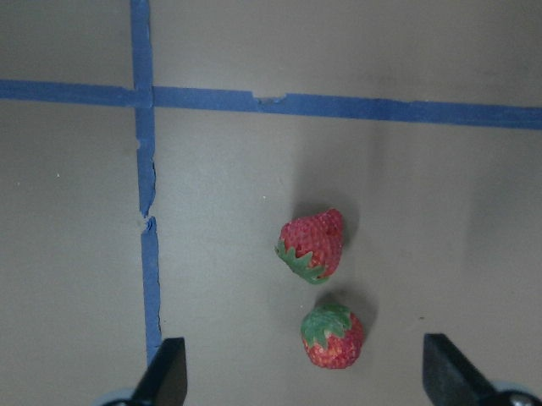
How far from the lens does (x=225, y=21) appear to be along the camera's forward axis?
0.18 meters

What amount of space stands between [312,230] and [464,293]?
9.1cm

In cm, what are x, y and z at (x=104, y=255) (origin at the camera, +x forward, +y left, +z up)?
(22.3, 9.5, -2.9)

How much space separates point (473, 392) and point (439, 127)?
11.6 cm

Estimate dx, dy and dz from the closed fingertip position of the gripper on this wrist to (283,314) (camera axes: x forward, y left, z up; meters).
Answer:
(0.061, 0.006, -0.004)

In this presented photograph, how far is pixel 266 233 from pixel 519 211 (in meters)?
0.12

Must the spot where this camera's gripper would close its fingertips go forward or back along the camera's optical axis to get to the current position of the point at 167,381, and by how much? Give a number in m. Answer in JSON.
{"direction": "back", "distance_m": 0.039}

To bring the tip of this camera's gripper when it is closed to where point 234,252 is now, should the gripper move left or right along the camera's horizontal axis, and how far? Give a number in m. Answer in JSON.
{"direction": "left", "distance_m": 0.033}

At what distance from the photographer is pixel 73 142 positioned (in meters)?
0.20

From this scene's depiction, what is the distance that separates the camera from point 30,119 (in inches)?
8.03

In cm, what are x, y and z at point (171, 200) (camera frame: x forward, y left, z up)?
(20.8, 5.3, 0.2)

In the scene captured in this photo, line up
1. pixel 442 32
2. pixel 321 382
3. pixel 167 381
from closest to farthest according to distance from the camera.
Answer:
pixel 167 381, pixel 442 32, pixel 321 382

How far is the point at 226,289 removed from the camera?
0.22 meters

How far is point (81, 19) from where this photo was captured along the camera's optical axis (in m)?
0.19

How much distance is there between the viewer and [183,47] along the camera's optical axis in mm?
185

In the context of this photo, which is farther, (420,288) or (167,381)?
(420,288)

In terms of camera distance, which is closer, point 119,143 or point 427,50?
point 427,50

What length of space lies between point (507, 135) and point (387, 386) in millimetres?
151

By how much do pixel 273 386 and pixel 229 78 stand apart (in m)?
0.18

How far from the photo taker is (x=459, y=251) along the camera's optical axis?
7.80 inches

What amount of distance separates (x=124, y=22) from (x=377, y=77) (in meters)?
0.12

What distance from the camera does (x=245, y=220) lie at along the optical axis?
0.21m

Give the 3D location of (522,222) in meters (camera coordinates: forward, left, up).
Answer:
(0.190, -0.122, -0.009)

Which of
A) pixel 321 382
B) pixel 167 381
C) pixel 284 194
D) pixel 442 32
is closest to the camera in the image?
pixel 167 381

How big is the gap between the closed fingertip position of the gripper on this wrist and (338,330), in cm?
3.8

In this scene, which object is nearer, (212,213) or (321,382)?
(212,213)

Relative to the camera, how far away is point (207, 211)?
20.8 centimetres
